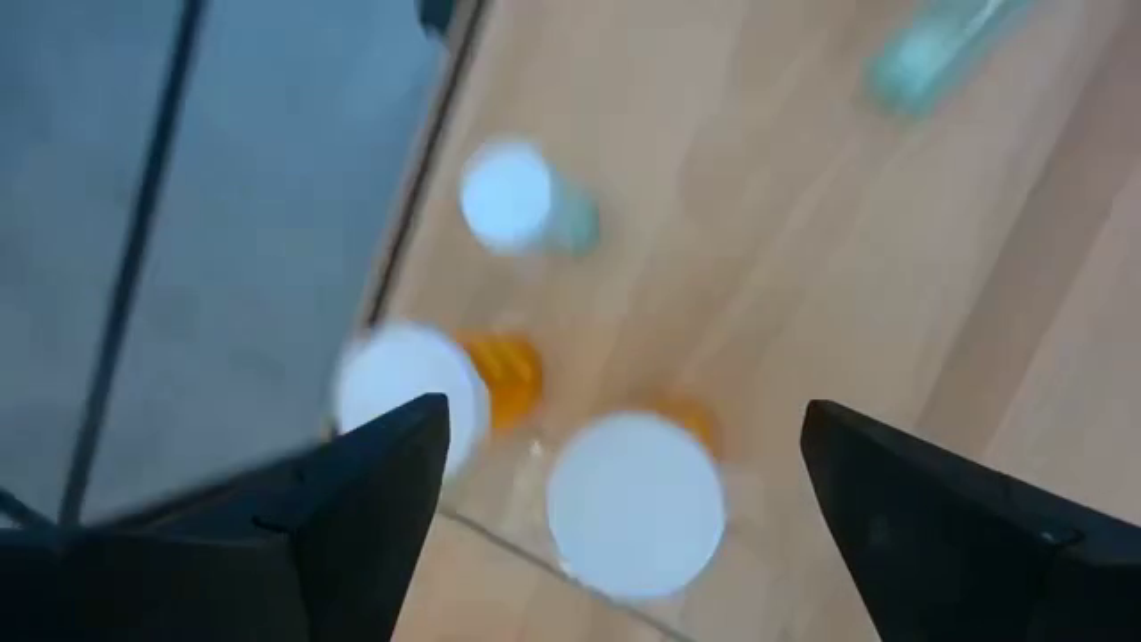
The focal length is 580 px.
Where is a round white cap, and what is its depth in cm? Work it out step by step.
Location: (508, 181)
Opposite edges: (507, 141), (507, 252)
Size in pixels = 252 - 141 = 111 px
Real size ≈ 3.0 cm
Distance from the camera = focal length * real size / size in pixels = 580 * 3.0 / 111 = 15.7 cm
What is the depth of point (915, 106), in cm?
18.3
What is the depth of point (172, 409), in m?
1.075
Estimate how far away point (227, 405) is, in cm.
103.7
